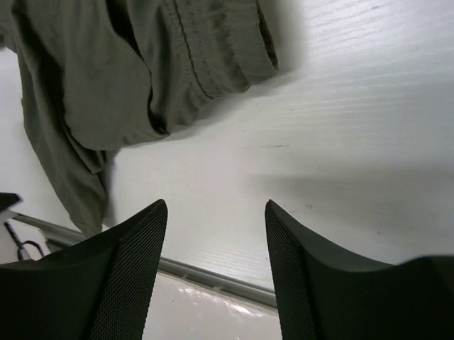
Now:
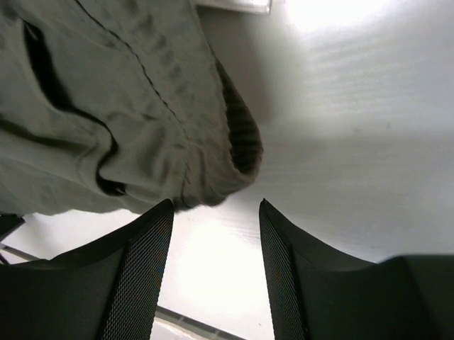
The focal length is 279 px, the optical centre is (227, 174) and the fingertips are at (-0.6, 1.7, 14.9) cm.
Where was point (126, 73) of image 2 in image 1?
out of view
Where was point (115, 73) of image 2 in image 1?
out of view
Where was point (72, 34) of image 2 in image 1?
out of view
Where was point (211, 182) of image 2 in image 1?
[242, 67]
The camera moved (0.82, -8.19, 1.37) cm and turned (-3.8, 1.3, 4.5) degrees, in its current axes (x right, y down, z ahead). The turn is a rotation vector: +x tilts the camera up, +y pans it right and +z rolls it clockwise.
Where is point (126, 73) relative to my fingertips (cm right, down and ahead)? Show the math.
In image 1: out of view, so can't triangulate
Depth by eye ≈ 14.6 cm
Right of the camera = (x - centre x) * depth / focal length = (126 - 227) * 14.6 / 279 = -5.3 cm
Down from the camera = (y - centre y) * depth / focal length = (73 - 174) * 14.6 / 279 = -5.3 cm
From the fingertips = (right, down, depth) - fingertips = (-5.3, -5.3, 14.6) - (-0.6, 1.7, 14.9) = (-4.7, -7.0, -0.3) cm
Between the fingers? no
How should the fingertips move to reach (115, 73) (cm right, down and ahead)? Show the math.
In image 1: out of view, so can't triangulate
Depth by eye ≈ 15.0 cm
Right of the camera = (x - centre x) * depth / focal length = (115 - 227) * 15.0 / 279 = -6.0 cm
Down from the camera = (y - centre y) * depth / focal length = (73 - 174) * 15.0 / 279 = -5.4 cm
From the fingertips = (right, down, depth) - fingertips = (-6.0, -5.4, 15.0) - (-0.6, 1.7, 14.9) = (-5.4, -7.1, 0.1) cm
Between the fingers? no
